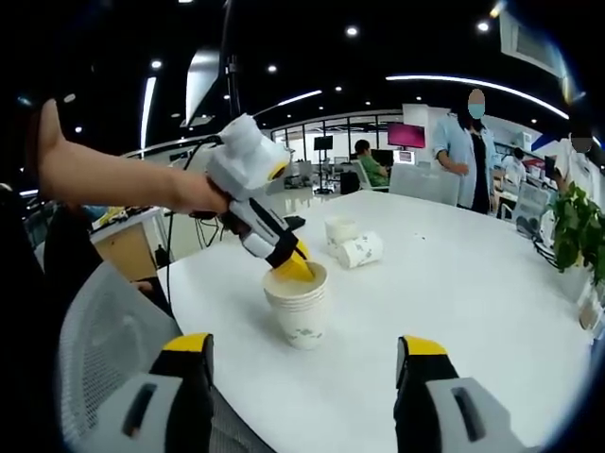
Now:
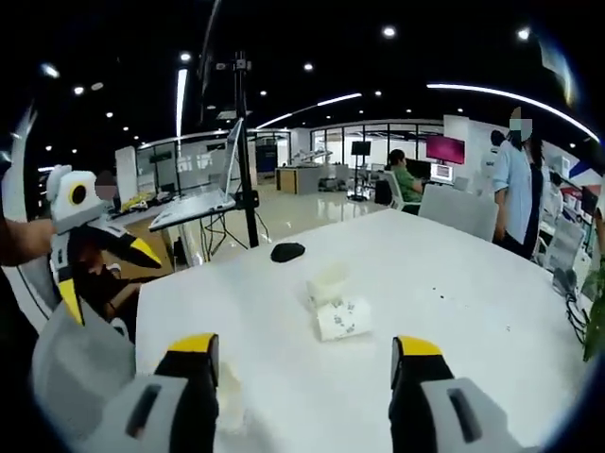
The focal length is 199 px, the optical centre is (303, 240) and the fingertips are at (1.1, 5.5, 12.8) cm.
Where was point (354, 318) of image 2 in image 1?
[369, 245]
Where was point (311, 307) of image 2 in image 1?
[332, 250]
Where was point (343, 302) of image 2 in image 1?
[358, 236]
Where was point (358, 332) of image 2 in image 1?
[374, 259]
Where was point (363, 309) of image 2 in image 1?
[374, 238]
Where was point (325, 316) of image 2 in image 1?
[348, 246]
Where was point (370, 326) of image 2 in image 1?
[381, 254]
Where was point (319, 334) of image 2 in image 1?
[346, 263]
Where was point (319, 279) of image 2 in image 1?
[335, 222]
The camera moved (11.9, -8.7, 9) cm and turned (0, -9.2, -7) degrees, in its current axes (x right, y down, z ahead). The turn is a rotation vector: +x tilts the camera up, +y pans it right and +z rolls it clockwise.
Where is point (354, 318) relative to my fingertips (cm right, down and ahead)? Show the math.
Match in image 1: (369, 245)
Lens distortion: too large to triangulate
Depth ≈ 27.2 cm
Right of the camera ≈ 7.4 cm
Down from the camera ≈ 11.5 cm
Offset = (right, down, depth) − fingertips = (7.4, 11.5, 27.2) − (1.1, 5.5, 12.8) = (6.3, 6.0, 14.4) cm
Between the fingers? no
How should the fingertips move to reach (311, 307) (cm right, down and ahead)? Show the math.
Match in image 1: (332, 250)
Lens distortion: small
With the camera's turn undone = (332, 250) rotated by (0, 9.2, 7) degrees = (364, 256)
Parallax in x = 364 − 311 = 53 px
Pixels from centre = 364 − 303 = 61 px
Depth = (focal length × move right − pixels from centre × move ahead) / parallax = (199 × 11.9 − 61 × 9) / 53 = (2368.1 − 549) / 53 = 1819.1 / 53 = 34.3 cm
Right of the camera ≈ 1.3 cm
Down from the camera ≈ 11.9 cm
Offset = (right, down, depth) − fingertips = (1.3, 11.9, 34.3) − (1.1, 5.5, 12.8) = (0.2, 6.4, 21.5) cm
Between the fingers? no
